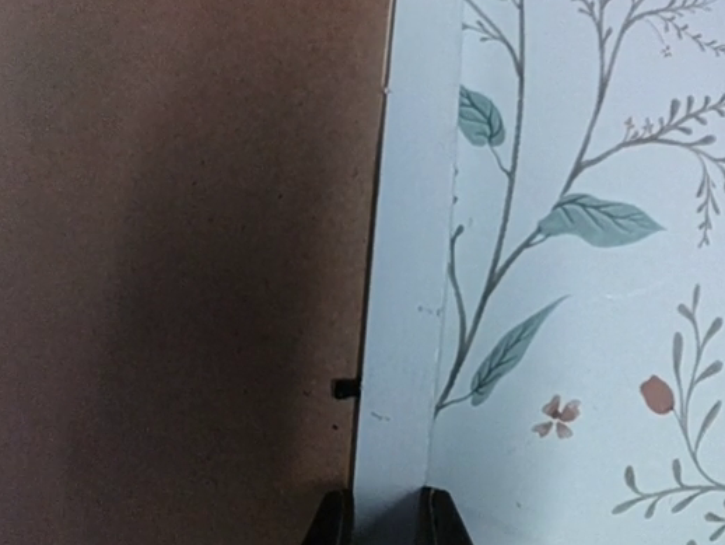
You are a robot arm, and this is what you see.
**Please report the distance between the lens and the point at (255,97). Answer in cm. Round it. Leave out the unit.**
11

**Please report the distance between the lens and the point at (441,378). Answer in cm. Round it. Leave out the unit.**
11

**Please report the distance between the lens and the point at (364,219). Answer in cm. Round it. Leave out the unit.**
11

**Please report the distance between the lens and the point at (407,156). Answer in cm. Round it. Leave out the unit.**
10

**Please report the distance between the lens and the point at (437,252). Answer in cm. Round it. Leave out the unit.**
10

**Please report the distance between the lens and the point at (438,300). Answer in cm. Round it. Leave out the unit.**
10

